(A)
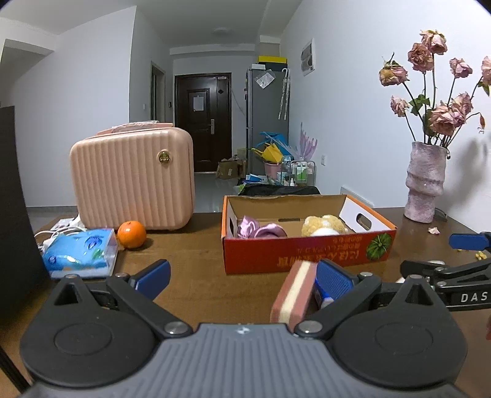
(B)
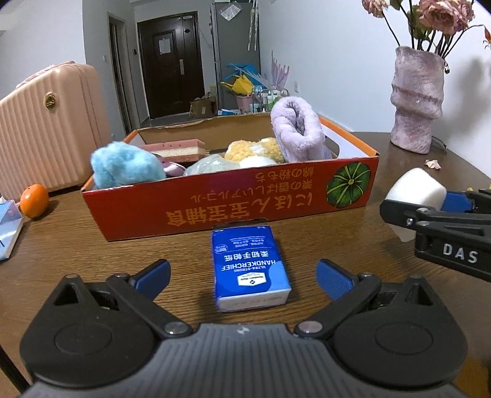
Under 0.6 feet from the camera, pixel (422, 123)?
No.
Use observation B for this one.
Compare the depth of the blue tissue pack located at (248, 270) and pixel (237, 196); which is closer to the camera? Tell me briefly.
The blue tissue pack located at (248, 270) is closest.
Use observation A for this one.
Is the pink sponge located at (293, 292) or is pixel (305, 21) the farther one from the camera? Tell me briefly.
Pixel (305, 21), by depth.
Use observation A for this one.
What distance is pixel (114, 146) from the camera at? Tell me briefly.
That's 1.4 feet.
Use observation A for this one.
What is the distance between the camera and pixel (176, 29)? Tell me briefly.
It's about 9.4 feet away.
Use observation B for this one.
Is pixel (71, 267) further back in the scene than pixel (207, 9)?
No.
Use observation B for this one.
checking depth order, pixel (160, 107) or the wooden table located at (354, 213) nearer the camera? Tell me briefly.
Closer: the wooden table located at (354, 213)
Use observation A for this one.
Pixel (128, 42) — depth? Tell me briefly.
Depth: 6.5 feet.
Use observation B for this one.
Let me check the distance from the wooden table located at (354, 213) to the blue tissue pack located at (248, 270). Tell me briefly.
Estimated: 0.5 feet.
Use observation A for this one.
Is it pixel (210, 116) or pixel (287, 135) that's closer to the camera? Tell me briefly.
Pixel (287, 135) is closest.
